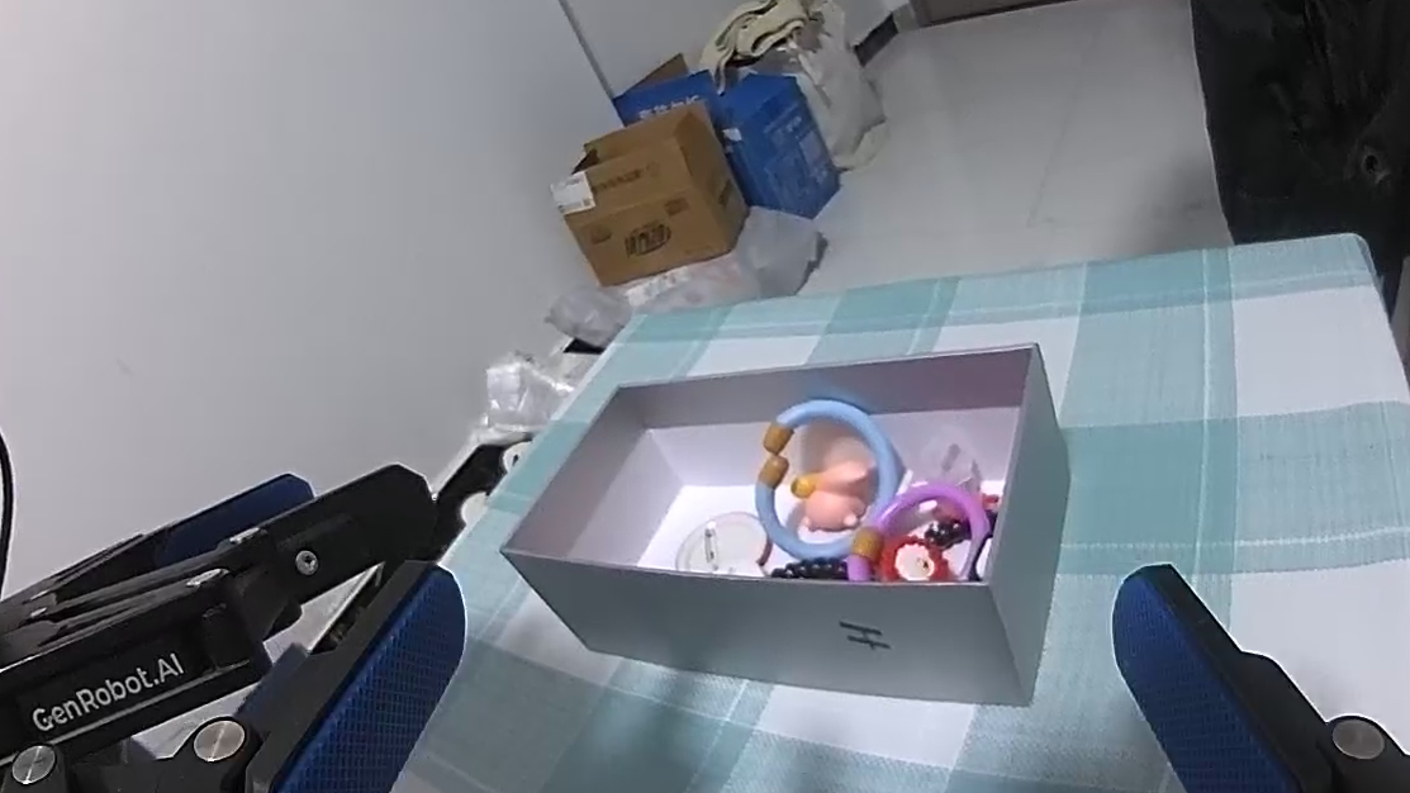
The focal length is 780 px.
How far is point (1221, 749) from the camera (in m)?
0.07
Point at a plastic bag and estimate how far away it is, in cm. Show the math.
Pixel: (774, 250)
Endpoints: (548, 312), (821, 238)
Size in the image = sqrt((821 - 548)^2 + (312 - 238)^2) = 283 px
True size: about 50.5 cm
Distance from the camera = focal length * true size / size in the image = 780 * 50.5 / 283 = 139.2 cm
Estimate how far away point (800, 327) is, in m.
0.44
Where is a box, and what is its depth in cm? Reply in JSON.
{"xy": [669, 456], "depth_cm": 35.0}
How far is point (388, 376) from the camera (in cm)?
109.4
